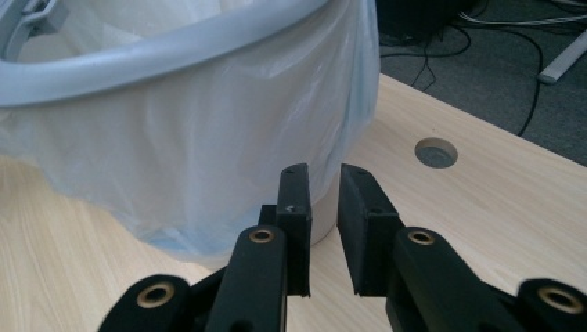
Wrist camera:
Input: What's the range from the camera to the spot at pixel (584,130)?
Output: Approx. 114.4 cm.
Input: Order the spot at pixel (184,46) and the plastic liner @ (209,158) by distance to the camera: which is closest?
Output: The spot at pixel (184,46).
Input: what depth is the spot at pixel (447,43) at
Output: Approx. 159.4 cm.
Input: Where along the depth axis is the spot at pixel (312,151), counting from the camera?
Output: Approx. 17.4 cm.
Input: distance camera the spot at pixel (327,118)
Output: Approx. 16.3 cm.
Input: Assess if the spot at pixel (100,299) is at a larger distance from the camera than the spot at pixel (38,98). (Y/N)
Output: Y.
